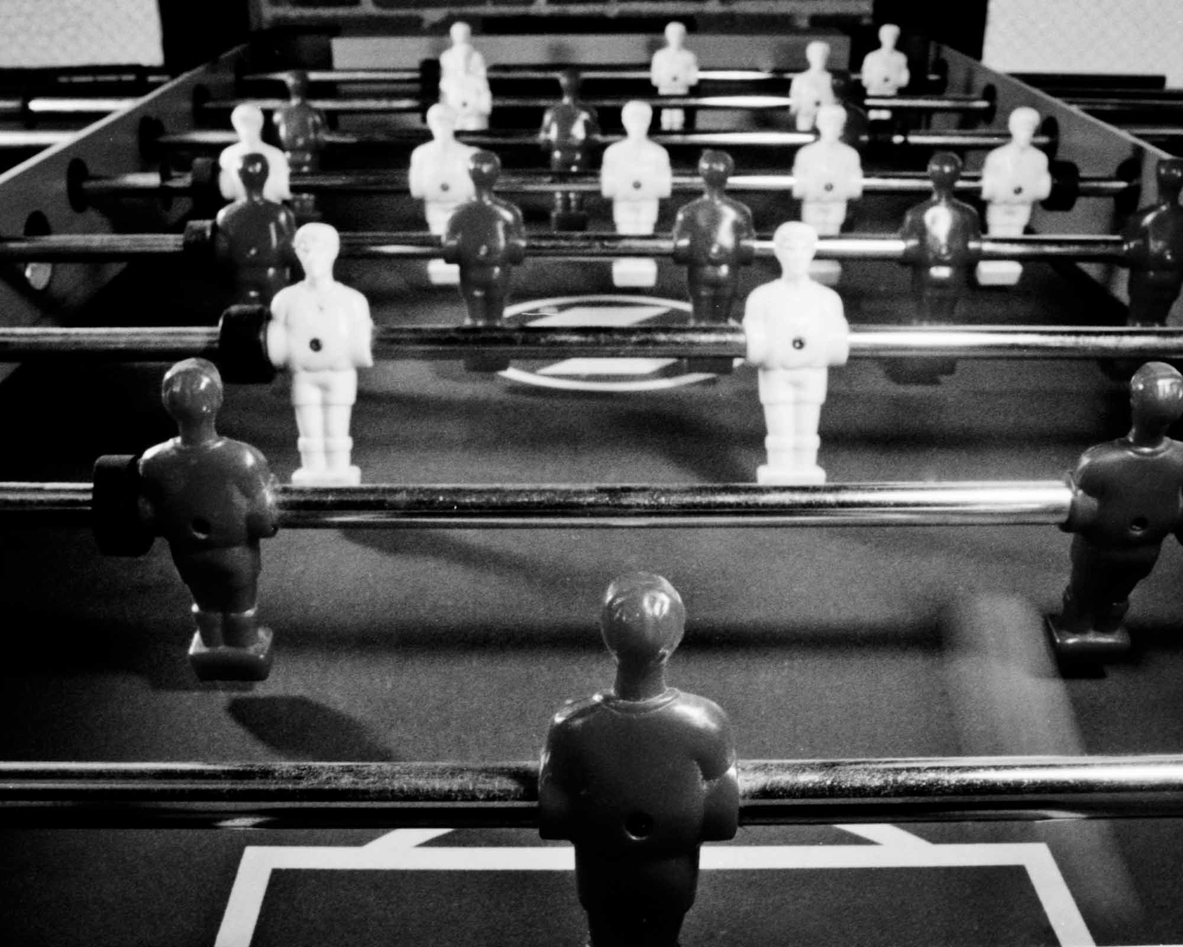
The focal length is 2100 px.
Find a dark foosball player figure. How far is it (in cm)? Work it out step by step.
Location: (199, 519)
Opposite edges: (168, 370), (236, 678)
Span in pixels = √((236 − 168)² + (678 − 370)²) = 315 px
Real span ≈ 10.7 cm
Depth = focal length × real span ÷ span in pixels = 2100 × 10.7 ÷ 315 = 71.3 cm
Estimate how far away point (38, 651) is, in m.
0.829
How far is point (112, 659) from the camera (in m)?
0.822
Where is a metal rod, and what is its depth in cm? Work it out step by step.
Location: (549, 184)
Opposite edges: (80, 184), (1131, 184)
Span in pixels = 1131 − 80 = 1051 px
Real span ≈ 61.9 cm
Depth = focal length × real span ÷ span in pixels = 2100 × 61.9 ÷ 1051 = 123.7 cm
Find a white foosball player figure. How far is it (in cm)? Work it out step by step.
Location: (792, 356)
Opposite edges: (790, 484), (795, 221)
Span in pixels = √((795 − 790)² + (484 − 221)²) = 263 px
Real span ≈ 10.9 cm
Depth = focal length × real span ÷ span in pixels = 2100 × 10.9 ÷ 263 = 87.0 cm
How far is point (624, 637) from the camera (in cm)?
54.3
